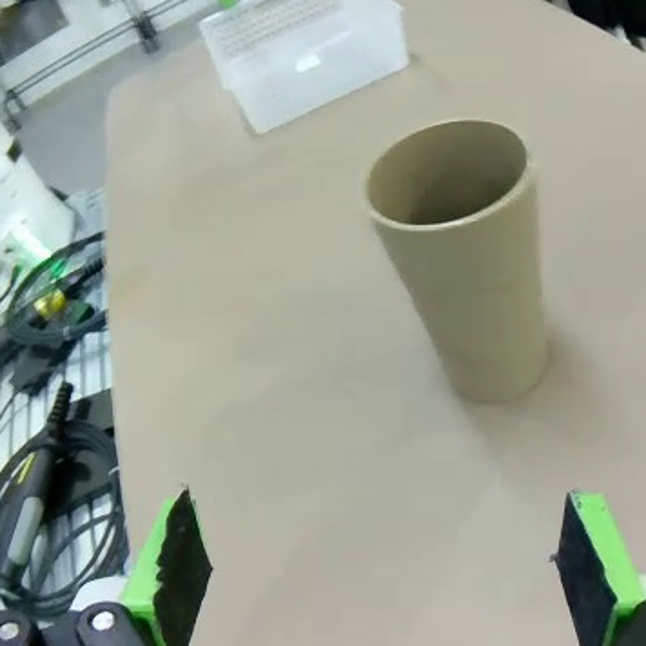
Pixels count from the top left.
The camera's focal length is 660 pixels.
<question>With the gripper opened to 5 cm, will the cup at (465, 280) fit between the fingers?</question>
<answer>No.</answer>
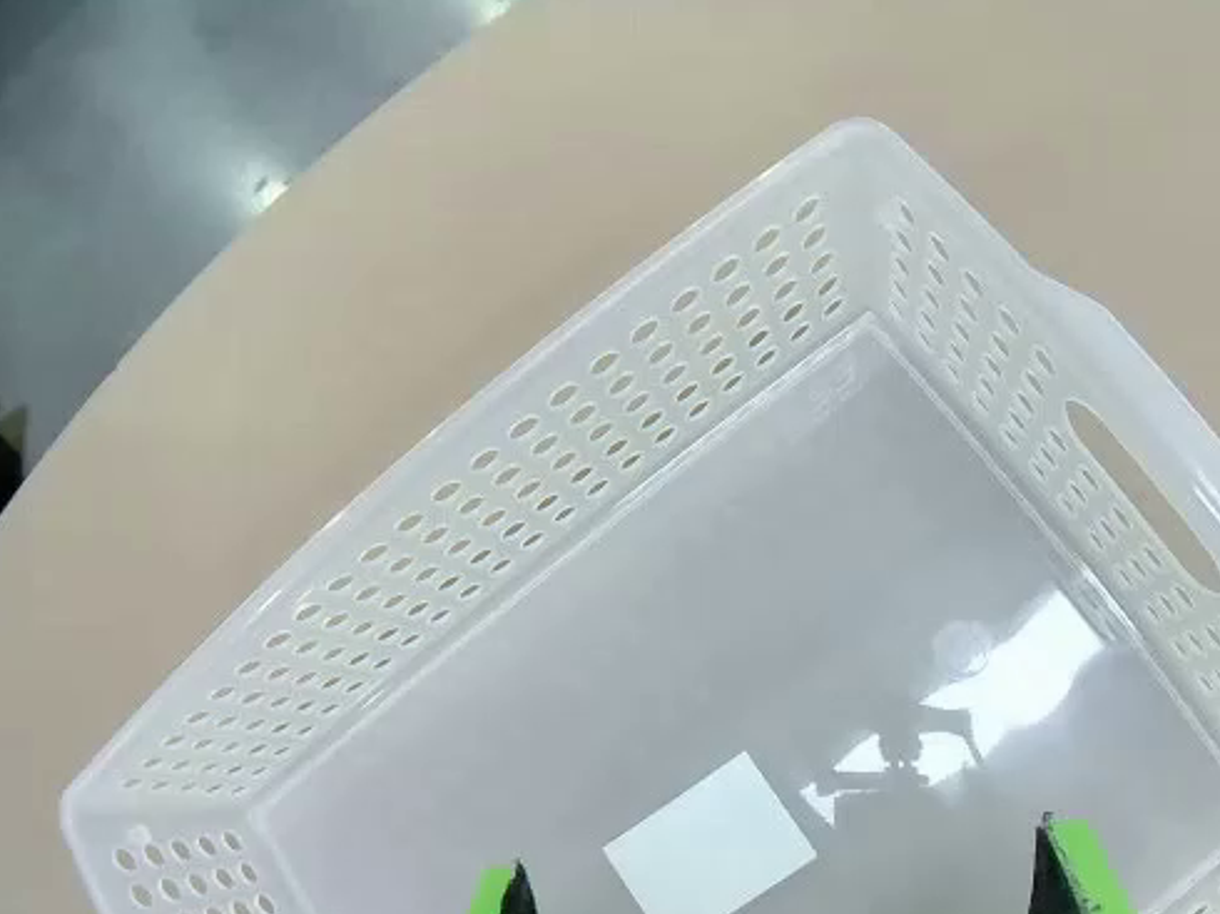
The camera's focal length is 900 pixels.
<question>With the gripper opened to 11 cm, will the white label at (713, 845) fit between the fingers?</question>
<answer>Yes.</answer>
